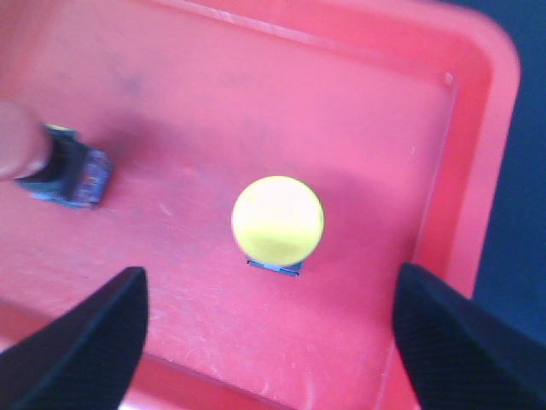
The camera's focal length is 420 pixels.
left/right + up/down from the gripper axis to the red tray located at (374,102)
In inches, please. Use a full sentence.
Aligning the claw with the red tray located at (374,102) in the gripper's own frame takes 2.7 in to the right and 1.1 in up.
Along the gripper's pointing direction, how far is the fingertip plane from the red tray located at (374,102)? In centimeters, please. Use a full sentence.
The forward offset of the red tray located at (374,102) from the gripper's fingertips along the gripper's pointing direction is 17.5 cm.
